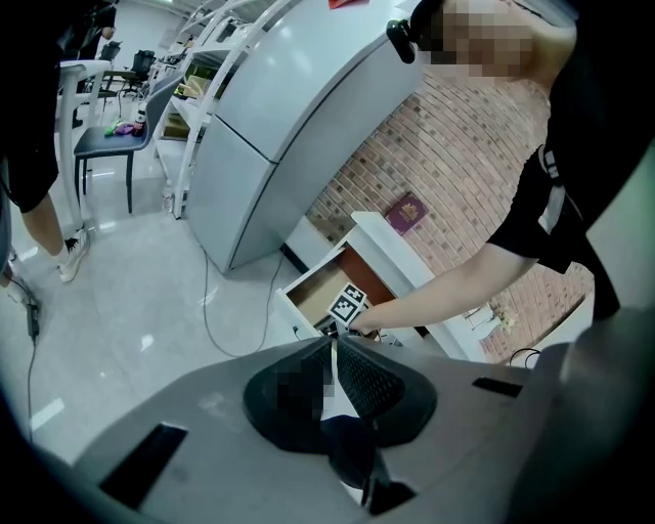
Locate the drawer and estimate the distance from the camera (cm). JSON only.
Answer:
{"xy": [314, 291], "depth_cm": 52.3}

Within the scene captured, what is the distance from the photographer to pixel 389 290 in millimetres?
494

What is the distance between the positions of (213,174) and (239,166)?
0.663ft

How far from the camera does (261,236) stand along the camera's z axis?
81.3cm

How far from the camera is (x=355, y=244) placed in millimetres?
486

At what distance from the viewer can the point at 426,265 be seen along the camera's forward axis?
885 millimetres

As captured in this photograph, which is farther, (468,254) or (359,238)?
(468,254)

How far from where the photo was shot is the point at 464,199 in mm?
694

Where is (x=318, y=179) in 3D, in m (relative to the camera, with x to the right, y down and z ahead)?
(-0.061, -0.446, 0.779)

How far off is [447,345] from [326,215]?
38.25 inches

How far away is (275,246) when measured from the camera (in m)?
1.10

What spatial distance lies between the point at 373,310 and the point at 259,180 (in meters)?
0.55

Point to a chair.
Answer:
(98,144)

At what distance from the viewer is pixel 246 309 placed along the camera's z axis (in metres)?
0.77

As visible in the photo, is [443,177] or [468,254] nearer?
[443,177]

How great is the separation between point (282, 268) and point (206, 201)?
0.66 metres

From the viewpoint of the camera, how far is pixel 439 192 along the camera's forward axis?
0.74 meters

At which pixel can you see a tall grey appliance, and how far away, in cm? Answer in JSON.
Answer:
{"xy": [265, 133], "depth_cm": 40.1}

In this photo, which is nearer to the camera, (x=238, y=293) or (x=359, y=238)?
(x=359, y=238)

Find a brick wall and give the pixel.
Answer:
[461,155]

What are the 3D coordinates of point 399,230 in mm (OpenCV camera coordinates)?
(411, -184, 861)
